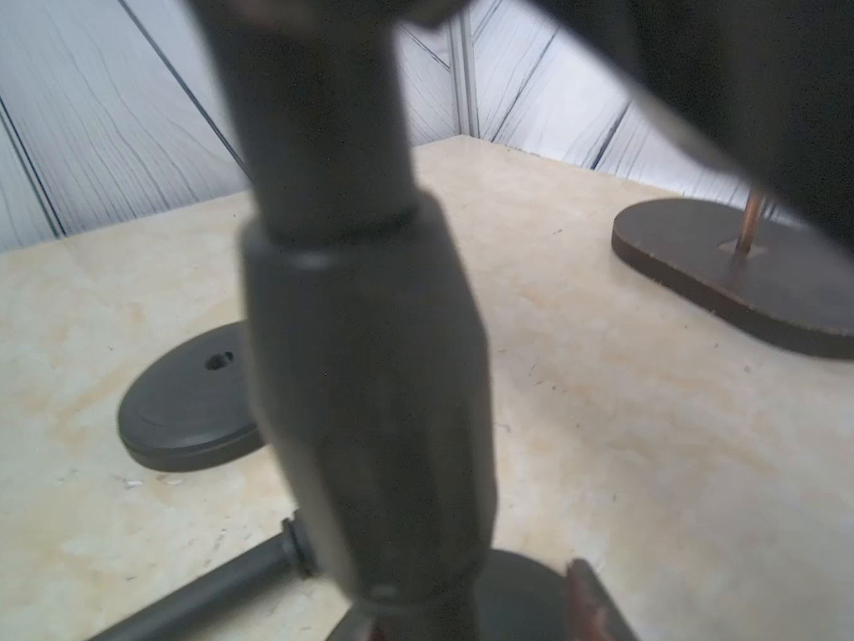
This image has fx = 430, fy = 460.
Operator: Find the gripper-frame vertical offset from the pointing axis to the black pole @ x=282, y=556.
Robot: down by 0.058 m
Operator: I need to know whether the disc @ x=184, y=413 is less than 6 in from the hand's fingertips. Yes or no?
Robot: no
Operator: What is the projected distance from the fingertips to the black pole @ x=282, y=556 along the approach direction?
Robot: 0.046 m
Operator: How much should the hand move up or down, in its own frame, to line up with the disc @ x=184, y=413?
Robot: down by 0.052 m
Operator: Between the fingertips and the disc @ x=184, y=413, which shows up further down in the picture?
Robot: the fingertips
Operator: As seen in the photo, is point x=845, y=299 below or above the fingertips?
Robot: above
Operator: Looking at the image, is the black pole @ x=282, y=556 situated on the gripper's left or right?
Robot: left
